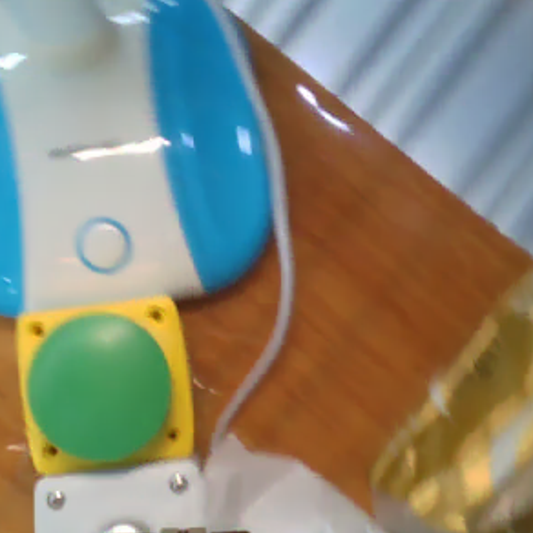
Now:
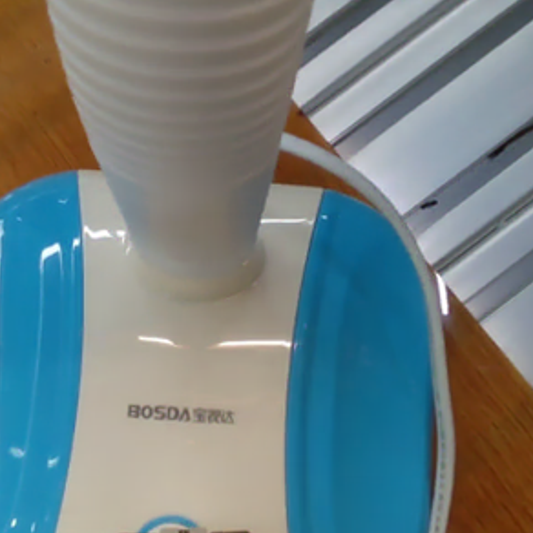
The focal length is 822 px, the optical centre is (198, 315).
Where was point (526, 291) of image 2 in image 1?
[316, 25]
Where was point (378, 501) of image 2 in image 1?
[233, 181]
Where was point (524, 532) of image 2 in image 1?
[343, 190]
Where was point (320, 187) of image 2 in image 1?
out of view
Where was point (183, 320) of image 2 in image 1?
[73, 86]
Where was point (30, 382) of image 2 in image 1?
out of view
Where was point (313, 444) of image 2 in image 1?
[180, 151]
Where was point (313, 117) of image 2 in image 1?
out of view
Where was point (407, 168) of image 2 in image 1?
out of view
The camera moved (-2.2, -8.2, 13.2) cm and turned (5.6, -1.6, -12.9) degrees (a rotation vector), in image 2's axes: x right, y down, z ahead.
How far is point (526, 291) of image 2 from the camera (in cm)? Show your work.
In image 1: (316, 25)
Lens distortion: small
With the camera's turn undone = (316, 25) rotated by (-5.6, 1.6, 12.9) degrees = (387, 146)
Parallax in y = 146 - 291 = -145 px
Pixels from centre = 146 - 315 = -169 px
Depth = (focal length * move down - pixels from centre * move ahead) / parallax = (822 * (-8.2) - (-169) * 13.2) / (-145) = (-6740.4 - (-2230.8)) / (-145) = -4509.6 / (-145) = 31.1 cm
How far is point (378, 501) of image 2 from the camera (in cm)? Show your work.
In image 1: (233, 181)
Lens distortion: small
With the camera's turn undone = (233, 181) rotated by (-5.6, 1.6, 12.9) degrees = (275, 275)
Parallax in y = 275 - 501 = -226 px
Pixels from centre = 275 - 315 = -40 px
Depth = (focal length * move down - pixels from centre * move ahead) / parallax = (822 * (-8.2) - (-40) * 13.2) / (-226) = (-6740.4 - (-528)) / (-226) = -6212.4 / (-226) = 27.5 cm
